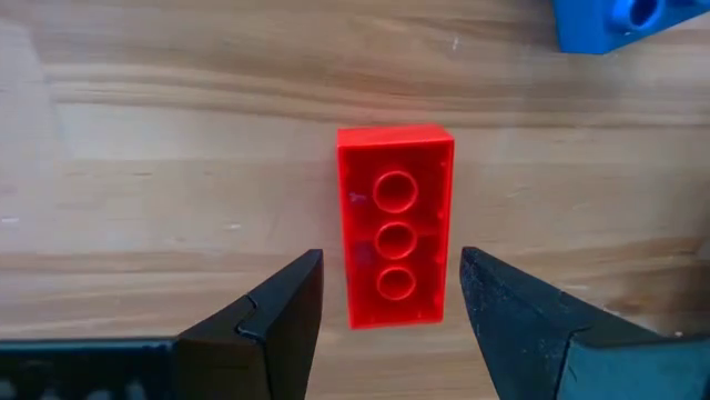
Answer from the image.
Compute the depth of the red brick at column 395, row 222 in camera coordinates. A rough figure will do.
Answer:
11 centimetres.
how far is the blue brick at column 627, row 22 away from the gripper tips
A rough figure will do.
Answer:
9 centimetres.
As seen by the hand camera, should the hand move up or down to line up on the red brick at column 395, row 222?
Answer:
Up.
